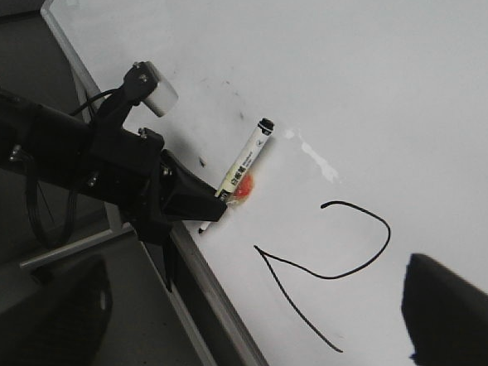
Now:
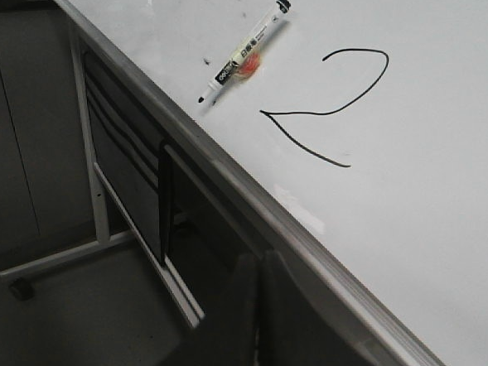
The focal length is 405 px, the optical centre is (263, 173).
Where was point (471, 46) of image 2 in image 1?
[480, 253]
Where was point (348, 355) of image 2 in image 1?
on the gripper
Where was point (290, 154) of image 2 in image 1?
[283, 312]
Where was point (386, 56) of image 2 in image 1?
[388, 229]
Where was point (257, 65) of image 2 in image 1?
[250, 187]
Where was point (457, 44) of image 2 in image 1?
[466, 244]
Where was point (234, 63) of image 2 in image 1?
[226, 193]
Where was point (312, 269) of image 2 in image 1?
out of view
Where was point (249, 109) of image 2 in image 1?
[244, 239]
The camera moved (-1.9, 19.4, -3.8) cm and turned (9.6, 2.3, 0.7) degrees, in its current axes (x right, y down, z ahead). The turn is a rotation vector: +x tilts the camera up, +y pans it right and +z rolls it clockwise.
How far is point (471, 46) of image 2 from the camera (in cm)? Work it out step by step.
Same point in image 1: (480, 253)
Lens distortion: small
Corrected for the turn = (480, 253) rotated by (-9.6, -2.3, -0.7) degrees = (471, 321)
Parallax in y = 321 - 46 = 275 px
Pixels from centre = 321 - 173 = 148 px
Depth = (focal length * move down - pixels from centre * move ahead) / parallax = (405 * 19.4 - 148 * (-3.8)) / 275 = (7857 - (-562.4)) / 275 = 8419.4 / 275 = 30.6 cm
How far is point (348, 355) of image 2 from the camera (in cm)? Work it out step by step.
Same point in image 1: it moves with the camera, so can't triangulate
Depth ~ 6.6 cm
